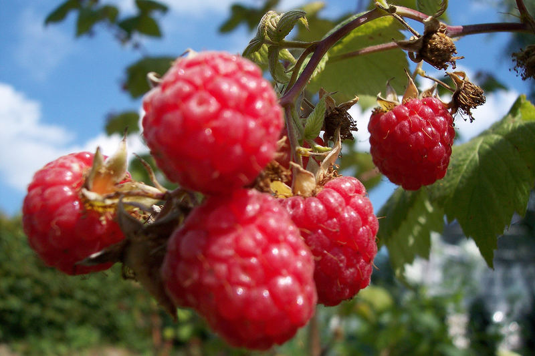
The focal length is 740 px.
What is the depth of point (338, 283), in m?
0.103
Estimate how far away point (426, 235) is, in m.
0.187
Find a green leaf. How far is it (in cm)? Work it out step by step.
Pixel: (363, 65)
Edge pixels: (311, 91), (402, 36)
Size in the image = √((402 − 311)² + (91 − 36)²) = 106 px
Real size ≈ 2.3 cm
Depth = focal length × real size / size in the image = 740 × 2.3 / 106 = 16.1 cm
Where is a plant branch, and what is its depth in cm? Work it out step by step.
Pixel: (449, 32)
Edge pixels: (329, 58), (525, 24)
Size in the image = √((525 − 329)² + (58 − 24)²) = 199 px
Real size ≈ 3.6 cm
Depth = focal length × real size / size in the image = 740 × 3.6 / 199 = 13.4 cm
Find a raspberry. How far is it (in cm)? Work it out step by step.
Pixel: (242, 269)
Edge pixels: (195, 208), (293, 334)
Size in the image = √((293 − 195)² + (334 − 208)²) = 160 px
Real size ≈ 2.0 cm
Depth = focal length × real size / size in the image = 740 × 2.0 / 160 = 9.2 cm
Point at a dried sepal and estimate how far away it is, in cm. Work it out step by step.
Pixel: (143, 251)
Edge pixels: (143, 223), (156, 300)
Size in the image = √((156 − 143)² + (300 − 223)²) = 78 px
Real size ≈ 1.0 cm
Depth = focal length × real size / size in the image = 740 × 1.0 / 78 = 9.5 cm
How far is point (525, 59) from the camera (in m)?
0.131
